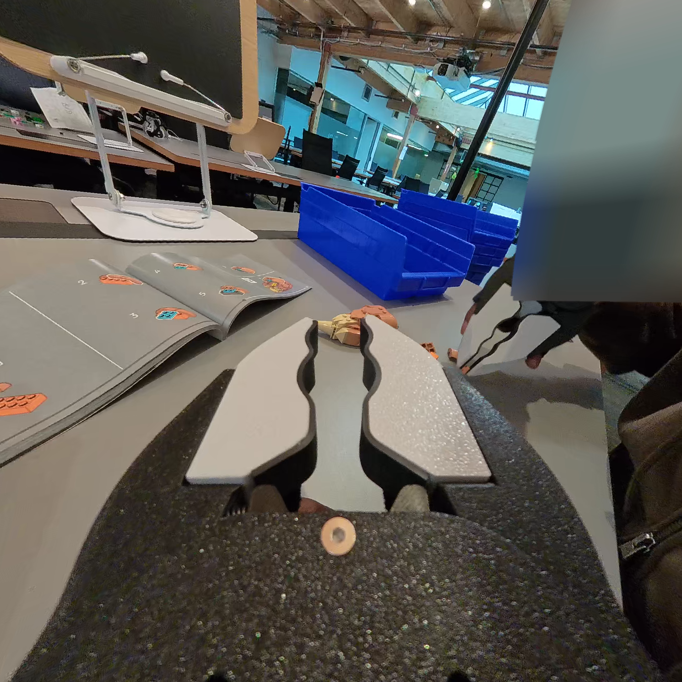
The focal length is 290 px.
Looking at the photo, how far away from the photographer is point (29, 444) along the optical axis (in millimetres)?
149

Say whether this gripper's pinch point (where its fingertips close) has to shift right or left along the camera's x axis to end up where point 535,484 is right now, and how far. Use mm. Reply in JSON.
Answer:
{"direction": "right", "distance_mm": 43}

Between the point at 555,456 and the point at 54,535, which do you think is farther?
the point at 555,456

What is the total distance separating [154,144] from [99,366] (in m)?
1.887

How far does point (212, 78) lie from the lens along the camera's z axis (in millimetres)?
441

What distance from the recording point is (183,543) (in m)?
0.049

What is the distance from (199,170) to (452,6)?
5.083 meters

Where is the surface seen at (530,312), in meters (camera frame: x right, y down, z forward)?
(0.187, -0.029, 0.283)

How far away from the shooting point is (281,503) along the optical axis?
5.8 cm

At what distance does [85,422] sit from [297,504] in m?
0.133

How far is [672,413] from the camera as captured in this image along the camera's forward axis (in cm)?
23.0

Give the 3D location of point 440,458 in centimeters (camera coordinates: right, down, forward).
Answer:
(2.3, 2.7, 6.7)

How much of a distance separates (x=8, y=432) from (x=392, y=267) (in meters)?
0.398

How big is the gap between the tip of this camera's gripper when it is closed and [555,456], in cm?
26.3

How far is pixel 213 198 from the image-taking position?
6.546 feet

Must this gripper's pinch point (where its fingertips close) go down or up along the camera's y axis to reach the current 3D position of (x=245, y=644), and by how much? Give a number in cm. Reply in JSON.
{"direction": "down", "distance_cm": 5.0}

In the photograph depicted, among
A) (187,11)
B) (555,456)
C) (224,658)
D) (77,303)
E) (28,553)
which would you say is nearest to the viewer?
(224,658)

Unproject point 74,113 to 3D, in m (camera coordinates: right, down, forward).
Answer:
(-1.287, -1.095, 1.380)

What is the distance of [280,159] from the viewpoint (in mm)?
4678

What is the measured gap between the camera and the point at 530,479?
62 mm

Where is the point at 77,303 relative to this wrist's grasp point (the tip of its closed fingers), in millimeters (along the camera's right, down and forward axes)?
(-195, -18, 69)

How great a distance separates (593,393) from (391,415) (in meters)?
0.470

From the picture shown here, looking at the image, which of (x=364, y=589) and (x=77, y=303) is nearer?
(x=364, y=589)

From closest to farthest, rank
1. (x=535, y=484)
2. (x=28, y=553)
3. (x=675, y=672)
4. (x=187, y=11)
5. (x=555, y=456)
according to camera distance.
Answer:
(x=535, y=484)
(x=28, y=553)
(x=675, y=672)
(x=555, y=456)
(x=187, y=11)

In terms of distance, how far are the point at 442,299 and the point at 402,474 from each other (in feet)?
1.723

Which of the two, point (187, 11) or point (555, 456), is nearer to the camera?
point (555, 456)

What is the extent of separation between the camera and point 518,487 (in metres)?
0.061
